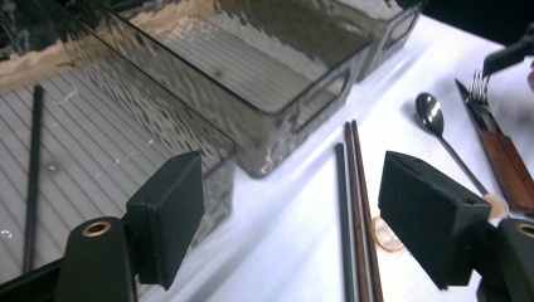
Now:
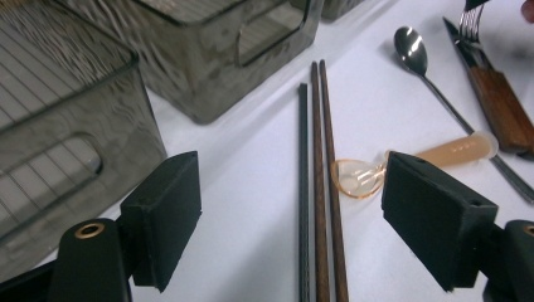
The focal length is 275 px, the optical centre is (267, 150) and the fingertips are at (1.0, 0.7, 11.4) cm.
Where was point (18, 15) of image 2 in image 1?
[105, 77]
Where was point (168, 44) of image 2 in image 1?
[245, 122]
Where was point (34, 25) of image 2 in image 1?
[124, 90]
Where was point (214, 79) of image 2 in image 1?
[275, 146]
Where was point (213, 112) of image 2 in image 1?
[268, 169]
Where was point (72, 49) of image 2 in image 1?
[160, 116]
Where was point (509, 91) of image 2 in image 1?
[516, 155]
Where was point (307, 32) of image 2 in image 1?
[343, 97]
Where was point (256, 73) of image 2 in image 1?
[302, 135]
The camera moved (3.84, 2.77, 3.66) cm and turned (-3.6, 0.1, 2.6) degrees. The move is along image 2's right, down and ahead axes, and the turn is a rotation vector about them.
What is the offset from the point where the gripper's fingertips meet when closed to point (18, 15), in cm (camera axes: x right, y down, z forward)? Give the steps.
Match in image 1: (105, 77)
Lens distortion: small
Without the rotation = (105, 77) rotated by (3.6, -0.1, -2.6) degrees = (98, 66)
Shift in x = 98 - 18 = 80 px
Pixels from centre = 98 - 267 = -169 px
Depth = (focal length × move right - pixels from centre × move ahead) / shift = (275 × 3.84 - (-169) × 3.66) / 80 = (1056 - (-618.54)) / 80 = 1674.54 / 80 = 20.9 cm
Right of the camera ≈ -19.1 cm
Down from the camera ≈ -10.4 cm
Offset = (right, down, depth) - fingertips = (-19.1, -10.4, 20.9) - (1.0, 0.7, 11.4) = (-20.1, -11.1, 9.5) cm
Between the fingers? no
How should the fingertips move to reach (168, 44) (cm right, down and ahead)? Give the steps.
Match in image 1: (245, 122)
Lens distortion: small
Without the rotation = (245, 122) rotated by (3.6, -0.1, -2.6) degrees = (243, 105)
Shift in x = 243 - 168 = 75 px
Pixels from centre = 243 - 267 = -24 px
Depth = (focal length × move right - pixels from centre × move ahead) / shift = (275 × 3.84 - (-24) × 3.66) / 75 = (1056 - (-87.84)) / 75 = 1143.84 / 75 = 15.3 cm
Right of the camera = (x - centre x) × depth / focal length = (168 - 267) × 15.3 / 275 = -5.5 cm
Down from the camera = (y - centre y) × depth / focal length = (44 - 150) × 15.3 / 275 = -5.9 cm
Offset = (right, down, depth) - fingertips = (-5.5, -5.9, 15.3) - (1.0, 0.7, 11.4) = (-6.5, -6.6, 3.9) cm
Between the fingers? no
